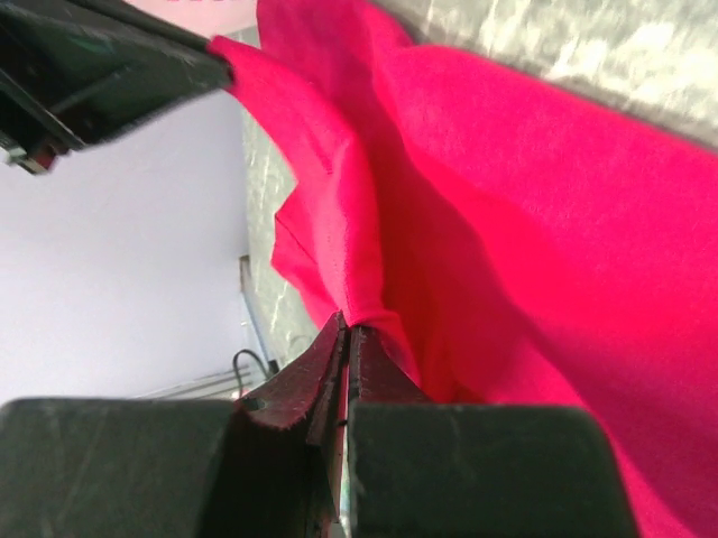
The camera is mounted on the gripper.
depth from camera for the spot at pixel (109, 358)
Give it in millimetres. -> The camera is 732 mm from the spot at pixel (109, 358).
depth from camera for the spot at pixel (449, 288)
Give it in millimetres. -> The camera is 170 mm from the spot at pixel (449, 288).
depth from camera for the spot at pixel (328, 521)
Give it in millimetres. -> The camera is 80 mm from the spot at pixel (328, 521).
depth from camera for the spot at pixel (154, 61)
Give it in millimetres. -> The camera is 192 mm from the spot at pixel (154, 61).
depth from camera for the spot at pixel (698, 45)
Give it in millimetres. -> The camera is 89 mm from the spot at pixel (698, 45).
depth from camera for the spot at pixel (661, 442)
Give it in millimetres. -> The camera is 107 mm from the spot at pixel (661, 442).
